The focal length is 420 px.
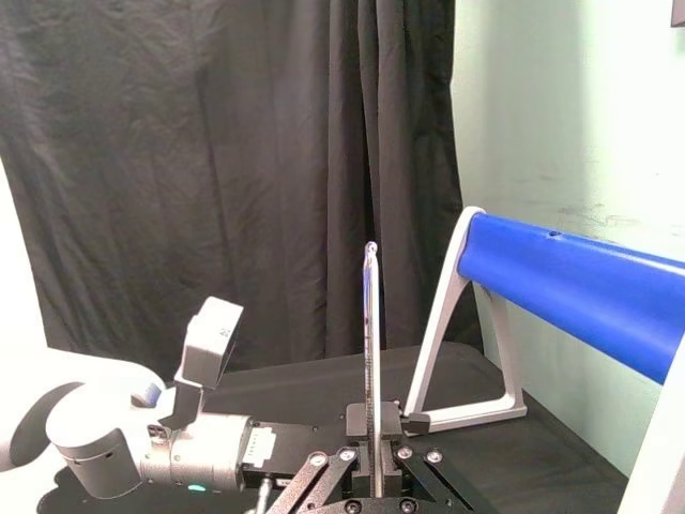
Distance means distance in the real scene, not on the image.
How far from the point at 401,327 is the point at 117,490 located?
2.183 feet

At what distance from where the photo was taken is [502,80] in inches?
40.36

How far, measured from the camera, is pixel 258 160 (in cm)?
115.8

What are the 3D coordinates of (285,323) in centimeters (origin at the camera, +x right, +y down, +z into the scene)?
(-18.2, 17.8, 125.1)

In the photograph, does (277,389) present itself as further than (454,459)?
Yes

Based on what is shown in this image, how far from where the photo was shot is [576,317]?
0.996 feet

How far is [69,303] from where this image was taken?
136.2 cm

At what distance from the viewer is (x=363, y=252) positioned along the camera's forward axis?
1035mm

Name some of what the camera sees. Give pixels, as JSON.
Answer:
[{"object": "thermometer", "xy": [371, 333]}]

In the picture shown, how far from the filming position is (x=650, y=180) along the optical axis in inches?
26.15

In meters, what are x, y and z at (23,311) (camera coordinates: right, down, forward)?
(-1.071, 0.157, 1.381)

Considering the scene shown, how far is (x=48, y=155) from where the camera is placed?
1.259m

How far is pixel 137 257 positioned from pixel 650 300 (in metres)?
1.331

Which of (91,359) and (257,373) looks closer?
(91,359)

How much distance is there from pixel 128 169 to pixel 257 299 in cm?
53.4

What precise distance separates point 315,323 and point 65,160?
89.9 centimetres

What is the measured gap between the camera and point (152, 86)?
45.52 inches

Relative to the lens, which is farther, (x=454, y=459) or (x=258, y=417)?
(x=258, y=417)
